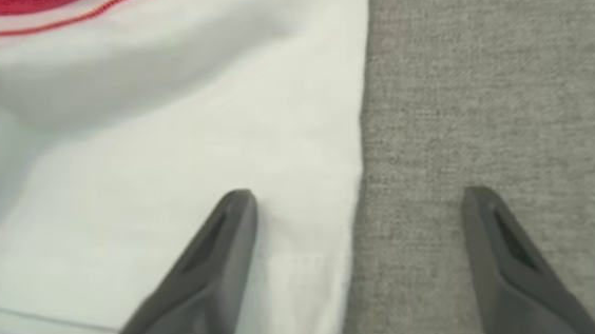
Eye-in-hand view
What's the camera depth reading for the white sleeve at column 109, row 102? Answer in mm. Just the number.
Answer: 126
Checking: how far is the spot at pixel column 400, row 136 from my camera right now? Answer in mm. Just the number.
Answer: 110
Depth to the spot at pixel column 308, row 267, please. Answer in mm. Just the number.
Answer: 102
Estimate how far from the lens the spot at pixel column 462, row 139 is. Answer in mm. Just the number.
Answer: 106
